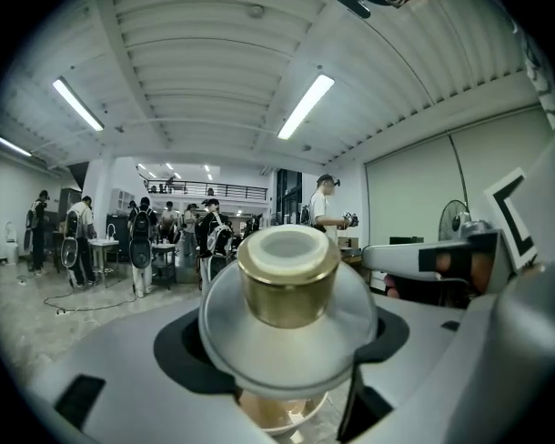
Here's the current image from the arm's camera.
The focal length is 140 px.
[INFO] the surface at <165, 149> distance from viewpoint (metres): 2.06
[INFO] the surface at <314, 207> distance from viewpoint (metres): 1.36
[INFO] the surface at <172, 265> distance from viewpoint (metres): 2.09
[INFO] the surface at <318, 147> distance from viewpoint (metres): 2.57
